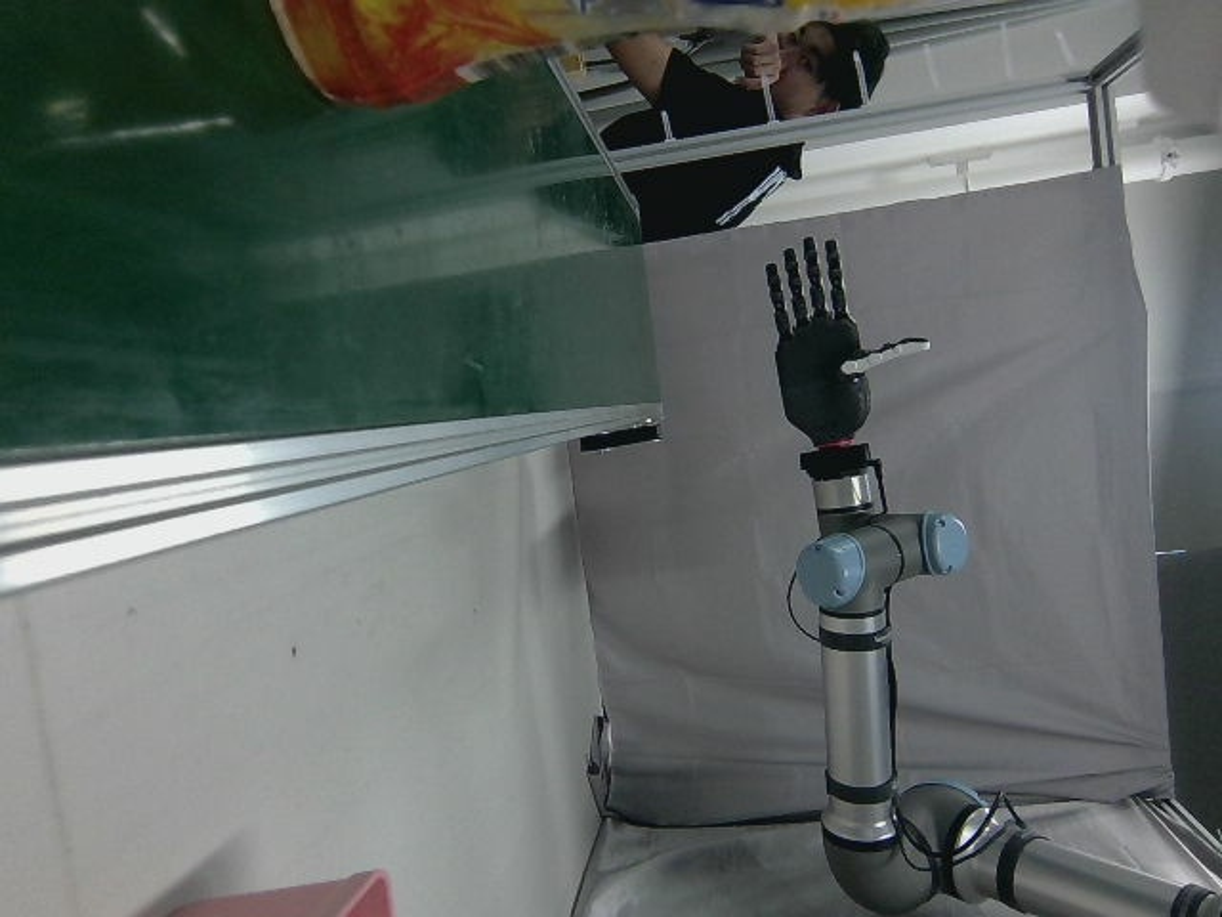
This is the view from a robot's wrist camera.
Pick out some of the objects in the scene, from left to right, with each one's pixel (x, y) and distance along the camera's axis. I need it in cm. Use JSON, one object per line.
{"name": "green chalkboard", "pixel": [197, 243], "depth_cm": 17.7}
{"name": "grey curtain", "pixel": [1037, 667], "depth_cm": 144.0}

